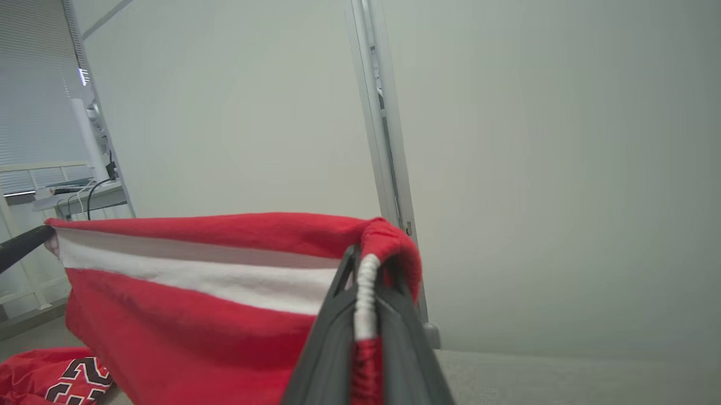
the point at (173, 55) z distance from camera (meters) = 0.844
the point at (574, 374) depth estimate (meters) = 0.313
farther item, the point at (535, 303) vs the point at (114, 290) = point at (535, 303)
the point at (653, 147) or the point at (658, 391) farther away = point at (653, 147)
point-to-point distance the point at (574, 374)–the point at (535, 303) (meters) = 0.277
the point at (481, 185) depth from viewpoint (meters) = 0.579
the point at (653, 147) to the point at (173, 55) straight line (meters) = 1.129
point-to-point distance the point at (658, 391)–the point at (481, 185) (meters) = 0.395
